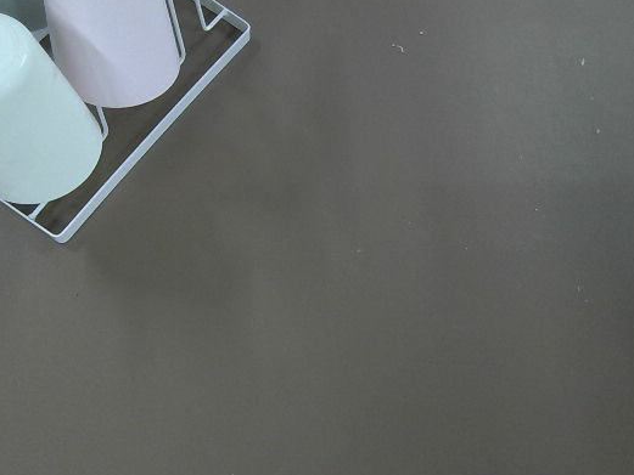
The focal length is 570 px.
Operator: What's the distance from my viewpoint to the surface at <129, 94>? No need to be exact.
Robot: ~33 centimetres
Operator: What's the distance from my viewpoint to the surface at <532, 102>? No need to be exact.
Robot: ~48 centimetres
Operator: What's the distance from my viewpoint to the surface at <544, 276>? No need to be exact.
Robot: ~43 centimetres
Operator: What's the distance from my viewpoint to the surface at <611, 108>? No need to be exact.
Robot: ~49 centimetres
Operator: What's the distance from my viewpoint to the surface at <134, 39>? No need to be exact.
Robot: ~31 centimetres
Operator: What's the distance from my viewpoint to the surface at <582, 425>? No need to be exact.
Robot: ~40 centimetres
